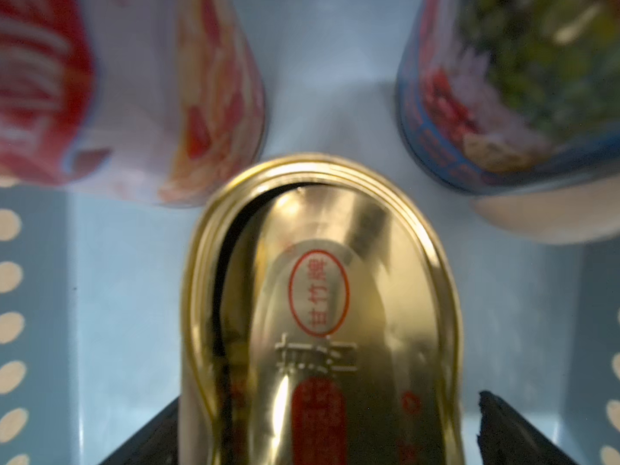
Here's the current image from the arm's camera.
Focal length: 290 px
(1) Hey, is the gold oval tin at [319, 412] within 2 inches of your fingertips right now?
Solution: Yes
